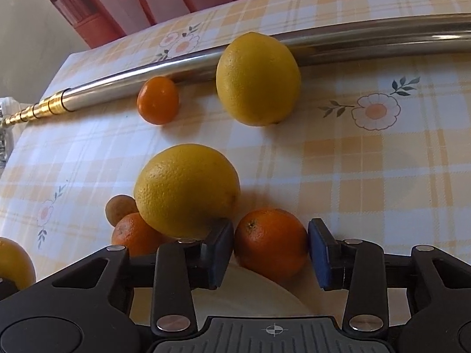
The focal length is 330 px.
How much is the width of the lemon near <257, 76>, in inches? 2.1 in wide.
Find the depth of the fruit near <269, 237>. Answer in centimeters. It's 12.8 cm away.
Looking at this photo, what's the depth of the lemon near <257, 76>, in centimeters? Roughly 18.8 cm.
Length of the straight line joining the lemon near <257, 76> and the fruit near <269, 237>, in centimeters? About 9.8 cm apart.
